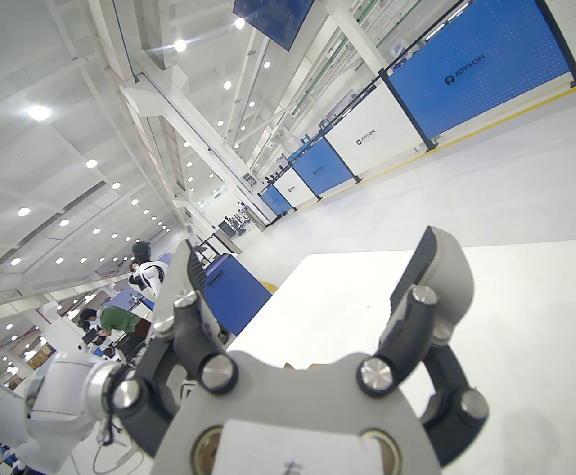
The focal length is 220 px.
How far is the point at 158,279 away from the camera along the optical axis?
2.24m

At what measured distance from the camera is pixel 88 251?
5673 millimetres

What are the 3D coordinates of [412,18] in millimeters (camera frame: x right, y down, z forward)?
(1765, -3147, 3037)

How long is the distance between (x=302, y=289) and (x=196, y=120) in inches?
153.43

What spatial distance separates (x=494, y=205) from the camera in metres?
1.38

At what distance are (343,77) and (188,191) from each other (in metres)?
4.57

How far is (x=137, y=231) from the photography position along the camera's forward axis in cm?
631.4

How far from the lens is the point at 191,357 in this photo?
65mm

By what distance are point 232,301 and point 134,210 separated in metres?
6.29

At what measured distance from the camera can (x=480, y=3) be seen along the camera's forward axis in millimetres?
1651

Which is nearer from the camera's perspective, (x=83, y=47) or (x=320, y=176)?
(x=83, y=47)

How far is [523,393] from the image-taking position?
0.22m

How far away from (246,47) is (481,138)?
14.508ft

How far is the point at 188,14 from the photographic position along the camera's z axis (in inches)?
109.77

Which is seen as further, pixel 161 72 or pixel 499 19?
pixel 161 72

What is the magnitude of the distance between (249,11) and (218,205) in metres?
4.05

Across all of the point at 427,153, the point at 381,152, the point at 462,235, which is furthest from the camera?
the point at 381,152

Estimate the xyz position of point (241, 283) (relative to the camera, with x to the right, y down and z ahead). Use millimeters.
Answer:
(-420, 450, 1752)

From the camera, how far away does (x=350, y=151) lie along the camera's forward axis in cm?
379.9

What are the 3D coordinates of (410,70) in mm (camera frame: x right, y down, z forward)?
(1331, -1809, 2409)

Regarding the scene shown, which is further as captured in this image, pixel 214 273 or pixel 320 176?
pixel 320 176

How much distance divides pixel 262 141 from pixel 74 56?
4125 mm

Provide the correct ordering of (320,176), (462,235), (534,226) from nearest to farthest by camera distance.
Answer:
1. (534,226)
2. (462,235)
3. (320,176)
